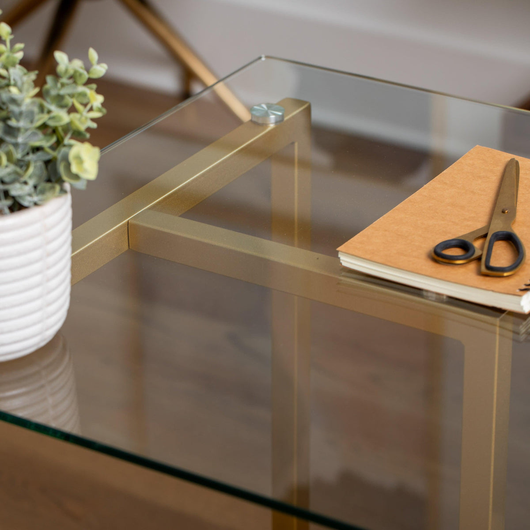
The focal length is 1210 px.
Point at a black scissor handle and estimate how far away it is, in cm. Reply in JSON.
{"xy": [455, 245], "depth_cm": 117.7}
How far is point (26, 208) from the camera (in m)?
1.036
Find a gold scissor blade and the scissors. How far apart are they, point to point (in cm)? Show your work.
Gold scissor blade: pixel (506, 198), depth ≈ 125.2 cm
Scissors: pixel (490, 231), depth ≈ 118.4 cm
Difference across the image ≈ 4.6 cm
Depth difference = 125.2 − 118.4 = 6.8 cm
Distance = √(difference across the image² + depth difference²) = √(4.6² + 6.8²) = 8.2 cm
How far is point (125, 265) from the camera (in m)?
1.256
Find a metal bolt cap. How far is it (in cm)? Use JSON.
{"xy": [267, 114], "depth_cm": 152.8}
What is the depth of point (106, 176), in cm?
141.5
